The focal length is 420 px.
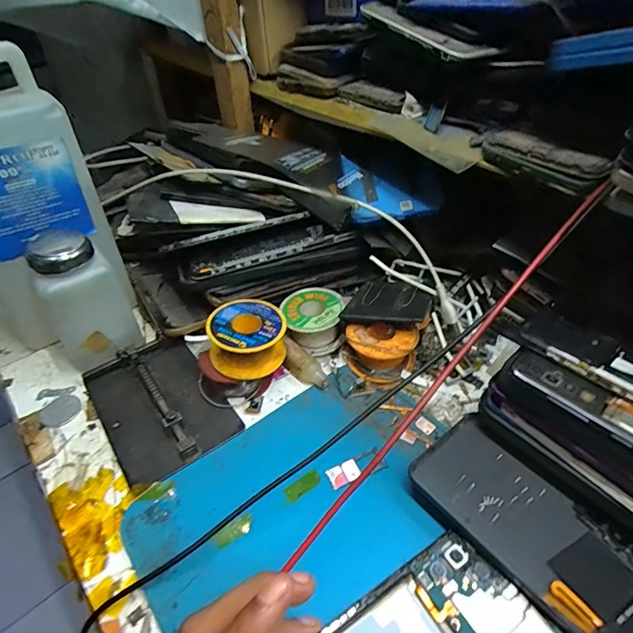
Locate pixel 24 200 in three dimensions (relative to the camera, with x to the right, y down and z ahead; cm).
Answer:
(-20.5, -8.1, 29.6)

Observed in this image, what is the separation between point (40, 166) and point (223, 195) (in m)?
0.14

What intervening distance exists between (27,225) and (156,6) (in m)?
0.23

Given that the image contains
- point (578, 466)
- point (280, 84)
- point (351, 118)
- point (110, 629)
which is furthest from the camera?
point (280, 84)

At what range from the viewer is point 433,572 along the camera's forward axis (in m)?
0.22

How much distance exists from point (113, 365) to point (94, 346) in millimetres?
21

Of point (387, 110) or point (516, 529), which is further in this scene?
point (387, 110)

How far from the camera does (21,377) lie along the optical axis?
1.118ft

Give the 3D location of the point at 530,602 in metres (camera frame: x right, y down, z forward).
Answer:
(0.104, 0.140, 0.206)

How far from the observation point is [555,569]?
216 mm

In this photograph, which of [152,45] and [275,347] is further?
[152,45]

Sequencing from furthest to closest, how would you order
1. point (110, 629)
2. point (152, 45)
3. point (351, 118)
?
point (152, 45) → point (351, 118) → point (110, 629)

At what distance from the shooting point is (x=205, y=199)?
38.4cm

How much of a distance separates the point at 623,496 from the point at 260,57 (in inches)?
17.46

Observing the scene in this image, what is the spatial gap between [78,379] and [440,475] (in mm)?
277

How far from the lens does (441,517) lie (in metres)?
0.24

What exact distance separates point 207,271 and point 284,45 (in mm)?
232

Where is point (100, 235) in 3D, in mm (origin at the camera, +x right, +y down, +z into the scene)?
(-172, -64, 336)

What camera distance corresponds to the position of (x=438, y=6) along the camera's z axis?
283 millimetres

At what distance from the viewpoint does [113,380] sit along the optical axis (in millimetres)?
331

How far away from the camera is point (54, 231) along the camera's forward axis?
0.32m

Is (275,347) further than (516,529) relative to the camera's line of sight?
Yes

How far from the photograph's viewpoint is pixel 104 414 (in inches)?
12.08
